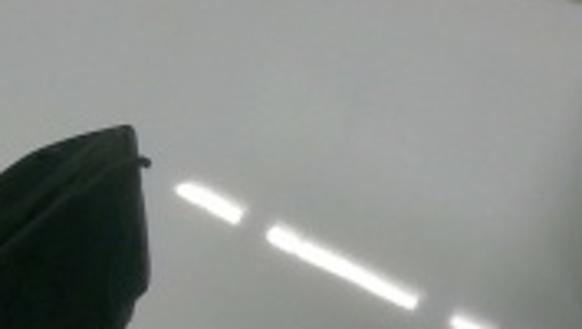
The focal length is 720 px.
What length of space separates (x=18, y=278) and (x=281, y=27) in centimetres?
21.2

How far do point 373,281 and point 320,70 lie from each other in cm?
8.4

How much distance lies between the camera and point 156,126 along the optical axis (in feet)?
0.822

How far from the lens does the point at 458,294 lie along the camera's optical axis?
0.193 metres

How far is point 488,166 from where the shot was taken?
215 millimetres

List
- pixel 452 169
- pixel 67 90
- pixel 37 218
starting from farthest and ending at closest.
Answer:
1. pixel 67 90
2. pixel 452 169
3. pixel 37 218

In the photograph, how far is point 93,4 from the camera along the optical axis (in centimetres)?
29.6

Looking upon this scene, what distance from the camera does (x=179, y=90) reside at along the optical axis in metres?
0.259

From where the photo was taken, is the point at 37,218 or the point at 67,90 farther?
the point at 67,90

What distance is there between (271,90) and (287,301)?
0.079m

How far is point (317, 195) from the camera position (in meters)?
0.221

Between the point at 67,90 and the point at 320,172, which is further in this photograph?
the point at 67,90

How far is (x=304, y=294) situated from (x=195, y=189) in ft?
0.171

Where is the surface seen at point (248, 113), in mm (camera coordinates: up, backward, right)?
(17, -246, -13)

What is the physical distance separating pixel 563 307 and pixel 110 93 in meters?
0.169

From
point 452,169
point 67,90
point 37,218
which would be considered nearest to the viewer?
point 37,218

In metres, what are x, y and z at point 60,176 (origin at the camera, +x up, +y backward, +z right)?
(-0.001, -0.076, -0.022)

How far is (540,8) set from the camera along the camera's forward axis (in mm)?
250

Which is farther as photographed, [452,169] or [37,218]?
[452,169]

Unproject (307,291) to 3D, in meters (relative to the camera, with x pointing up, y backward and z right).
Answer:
(-0.035, -0.203, 0.005)

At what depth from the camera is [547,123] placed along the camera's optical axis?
0.722ft

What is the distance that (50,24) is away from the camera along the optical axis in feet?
0.963

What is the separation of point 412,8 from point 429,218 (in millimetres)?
92
